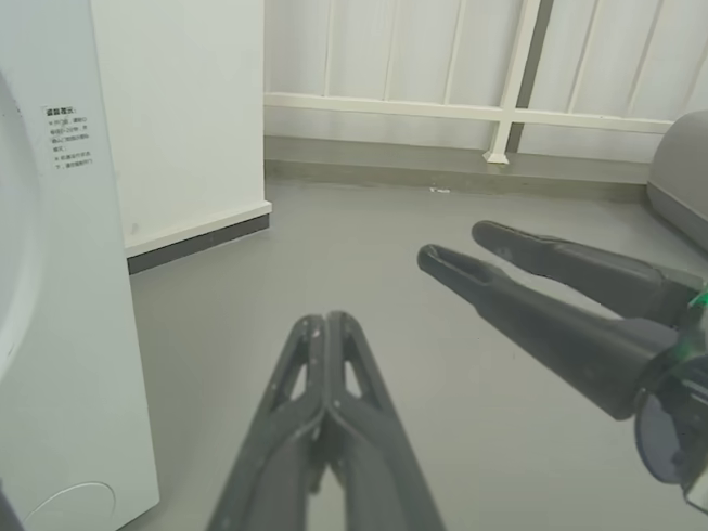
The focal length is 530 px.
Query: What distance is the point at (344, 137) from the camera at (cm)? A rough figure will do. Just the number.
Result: 198
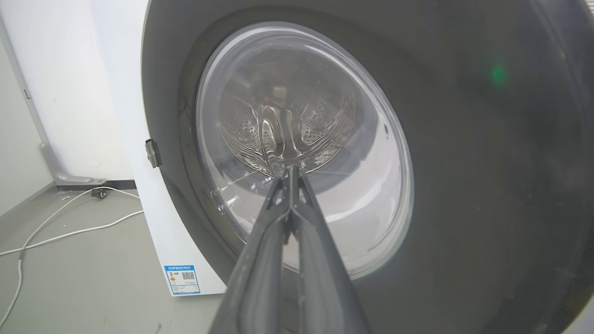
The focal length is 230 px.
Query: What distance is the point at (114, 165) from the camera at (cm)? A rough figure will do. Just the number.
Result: 102
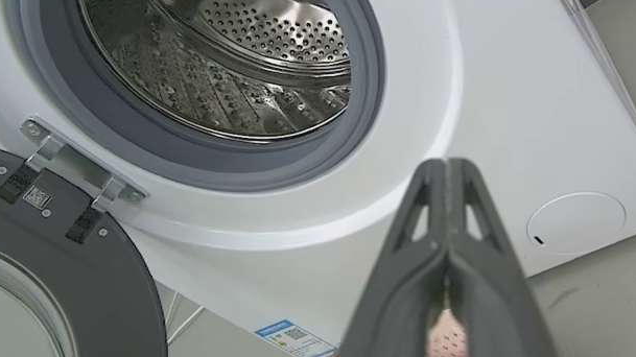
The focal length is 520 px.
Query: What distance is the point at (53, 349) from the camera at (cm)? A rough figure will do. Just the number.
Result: 58
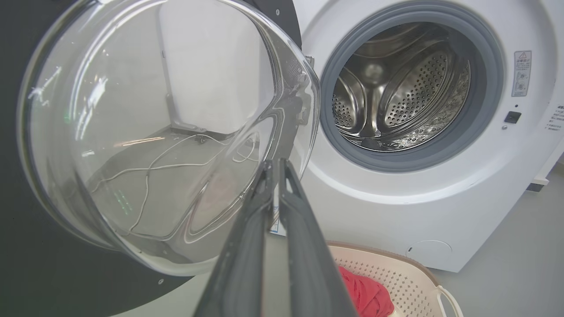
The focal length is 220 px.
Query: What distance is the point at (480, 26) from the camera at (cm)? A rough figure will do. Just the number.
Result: 34
